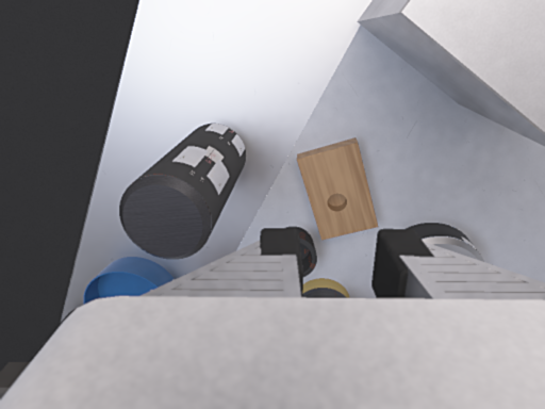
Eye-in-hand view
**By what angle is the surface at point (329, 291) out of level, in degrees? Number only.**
89

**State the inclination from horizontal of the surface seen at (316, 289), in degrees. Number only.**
89

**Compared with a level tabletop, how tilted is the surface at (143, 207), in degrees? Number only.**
0

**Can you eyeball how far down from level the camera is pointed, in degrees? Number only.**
65

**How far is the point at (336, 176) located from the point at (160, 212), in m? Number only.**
0.158

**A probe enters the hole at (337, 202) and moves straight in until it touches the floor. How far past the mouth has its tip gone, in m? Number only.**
0.011

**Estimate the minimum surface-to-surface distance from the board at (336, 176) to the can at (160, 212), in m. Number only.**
0.043

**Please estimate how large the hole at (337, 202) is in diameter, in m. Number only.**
0.017

